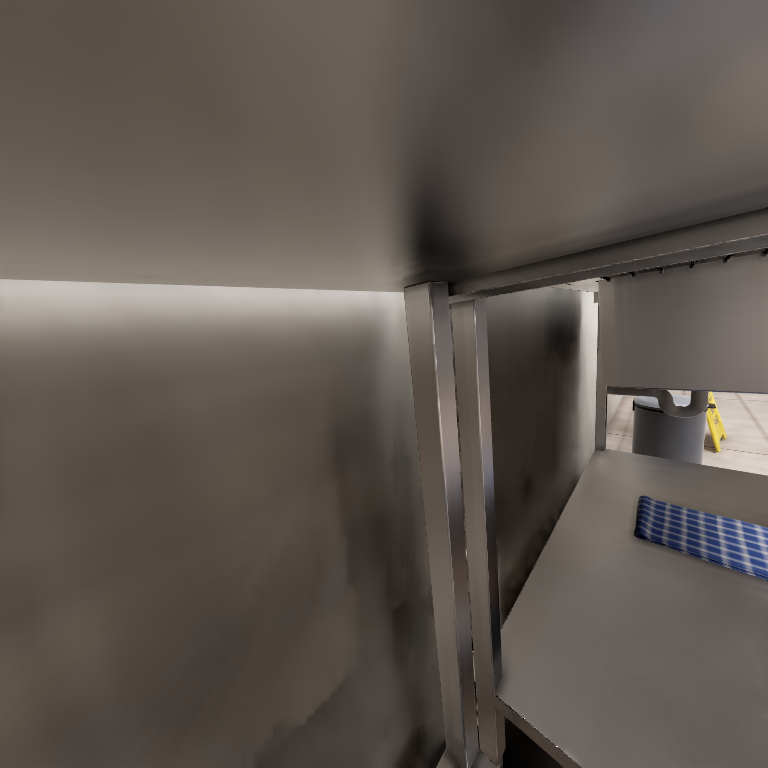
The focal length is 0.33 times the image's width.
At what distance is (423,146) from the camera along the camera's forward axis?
0.247 feet

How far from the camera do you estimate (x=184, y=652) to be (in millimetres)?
246

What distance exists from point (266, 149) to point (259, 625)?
39.2cm

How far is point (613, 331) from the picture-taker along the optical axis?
0.73m

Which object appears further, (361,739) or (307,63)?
(361,739)

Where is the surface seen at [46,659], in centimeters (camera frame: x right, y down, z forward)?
(-22.6, 18.5, 19.0)

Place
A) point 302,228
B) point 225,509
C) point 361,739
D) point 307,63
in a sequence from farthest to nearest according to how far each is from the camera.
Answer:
point 361,739 > point 225,509 > point 302,228 > point 307,63

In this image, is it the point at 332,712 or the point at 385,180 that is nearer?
the point at 385,180

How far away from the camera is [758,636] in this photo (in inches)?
20.54

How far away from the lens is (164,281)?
7.07 inches

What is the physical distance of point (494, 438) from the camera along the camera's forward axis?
67.7 cm

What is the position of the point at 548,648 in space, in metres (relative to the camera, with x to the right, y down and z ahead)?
(0.314, 0.505, 0.540)

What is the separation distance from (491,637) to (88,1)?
2.183ft

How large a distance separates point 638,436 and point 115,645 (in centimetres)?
186.2

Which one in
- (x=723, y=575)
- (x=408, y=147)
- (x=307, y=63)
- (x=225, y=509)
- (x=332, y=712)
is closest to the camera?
(x=307, y=63)

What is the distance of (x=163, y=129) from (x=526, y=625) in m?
0.83

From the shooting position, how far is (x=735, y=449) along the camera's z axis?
153.2 centimetres

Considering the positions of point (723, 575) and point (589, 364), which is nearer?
point (723, 575)

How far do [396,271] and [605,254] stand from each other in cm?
16.2

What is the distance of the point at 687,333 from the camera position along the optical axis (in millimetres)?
638

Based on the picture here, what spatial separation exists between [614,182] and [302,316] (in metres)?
0.27

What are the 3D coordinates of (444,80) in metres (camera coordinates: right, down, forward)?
(0.012, -0.060, 0.056)

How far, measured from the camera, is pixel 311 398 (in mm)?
322
